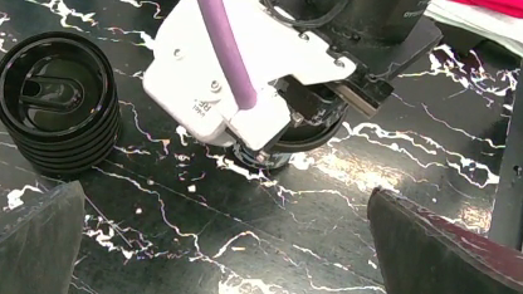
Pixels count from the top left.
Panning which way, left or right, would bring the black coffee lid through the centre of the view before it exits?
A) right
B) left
B
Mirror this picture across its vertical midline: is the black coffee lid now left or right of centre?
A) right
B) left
A
